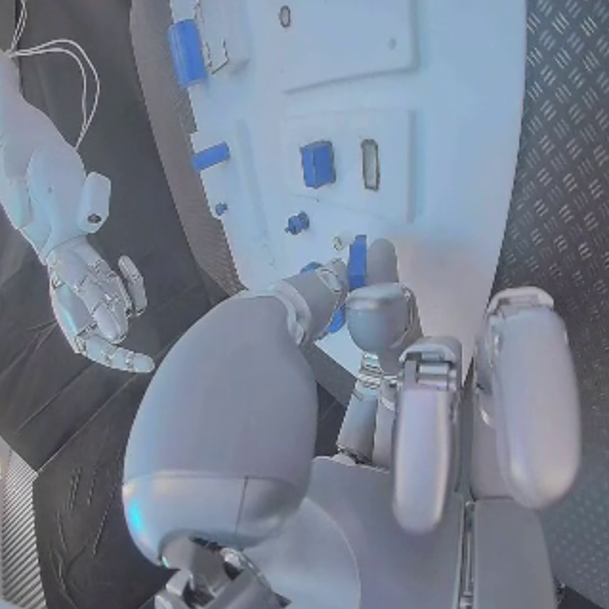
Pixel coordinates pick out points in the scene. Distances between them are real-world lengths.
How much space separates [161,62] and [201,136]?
19.6 cm

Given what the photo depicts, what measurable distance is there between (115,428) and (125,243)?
1.847 feet

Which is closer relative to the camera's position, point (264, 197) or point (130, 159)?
point (264, 197)

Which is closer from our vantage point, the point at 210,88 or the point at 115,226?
the point at 210,88

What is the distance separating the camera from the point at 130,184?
0.826 meters

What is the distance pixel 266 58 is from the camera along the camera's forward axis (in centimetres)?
16.3

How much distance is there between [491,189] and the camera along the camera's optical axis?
0.097 metres

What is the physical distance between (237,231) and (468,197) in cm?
29.1

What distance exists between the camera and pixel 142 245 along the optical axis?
3.021ft

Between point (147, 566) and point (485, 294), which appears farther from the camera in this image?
point (147, 566)

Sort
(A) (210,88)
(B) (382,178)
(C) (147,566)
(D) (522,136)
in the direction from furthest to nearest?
(C) (147,566) → (A) (210,88) → (B) (382,178) → (D) (522,136)

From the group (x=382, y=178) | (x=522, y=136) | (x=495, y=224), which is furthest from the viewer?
(x=382, y=178)

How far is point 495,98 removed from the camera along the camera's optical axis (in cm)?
7.8

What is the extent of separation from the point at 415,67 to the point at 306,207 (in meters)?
0.129

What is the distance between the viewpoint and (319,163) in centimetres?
15.3

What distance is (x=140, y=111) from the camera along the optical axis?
761 mm

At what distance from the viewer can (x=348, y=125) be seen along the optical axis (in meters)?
0.137

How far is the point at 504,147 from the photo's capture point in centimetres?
8.4

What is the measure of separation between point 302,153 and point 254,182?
0.111 m

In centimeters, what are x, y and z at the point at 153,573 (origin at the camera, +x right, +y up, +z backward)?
(-42.6, -57.8, -49.8)

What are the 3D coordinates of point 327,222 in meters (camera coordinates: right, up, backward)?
(0.018, 0.052, -0.202)

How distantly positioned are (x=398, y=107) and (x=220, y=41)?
16.0 centimetres

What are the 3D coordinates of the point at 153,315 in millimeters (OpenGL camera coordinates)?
(-645, -36, -1017)
